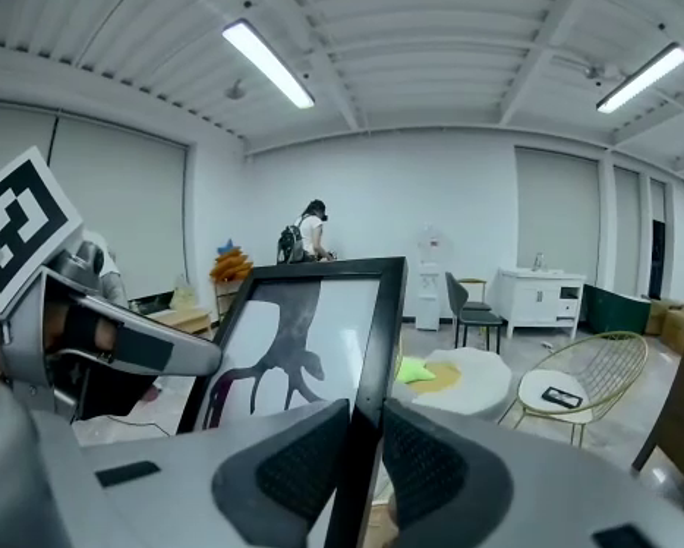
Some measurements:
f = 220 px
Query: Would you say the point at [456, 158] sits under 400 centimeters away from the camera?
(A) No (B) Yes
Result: B
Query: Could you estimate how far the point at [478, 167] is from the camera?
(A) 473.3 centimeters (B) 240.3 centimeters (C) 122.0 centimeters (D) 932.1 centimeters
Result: B
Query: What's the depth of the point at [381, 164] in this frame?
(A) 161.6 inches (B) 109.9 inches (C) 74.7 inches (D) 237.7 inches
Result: B
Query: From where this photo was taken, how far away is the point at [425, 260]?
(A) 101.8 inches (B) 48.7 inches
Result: A
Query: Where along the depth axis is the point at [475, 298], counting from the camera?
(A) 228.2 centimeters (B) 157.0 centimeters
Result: A
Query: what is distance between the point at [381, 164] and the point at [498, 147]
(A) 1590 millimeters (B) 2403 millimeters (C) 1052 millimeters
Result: A
